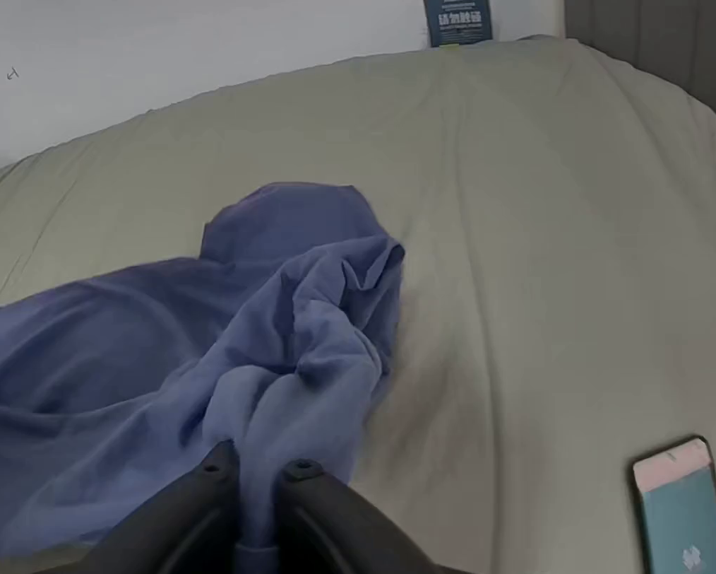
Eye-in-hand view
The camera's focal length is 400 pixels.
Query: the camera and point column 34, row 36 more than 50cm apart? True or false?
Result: True.
